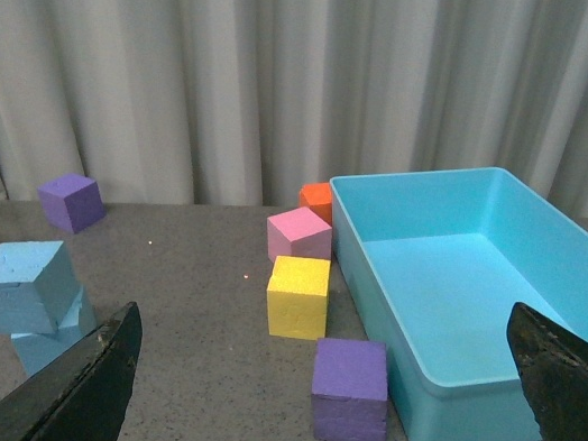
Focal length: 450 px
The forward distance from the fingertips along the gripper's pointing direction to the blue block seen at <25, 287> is 8 in.
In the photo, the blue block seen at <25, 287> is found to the left of the gripper.
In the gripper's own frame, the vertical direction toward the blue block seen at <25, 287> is down.
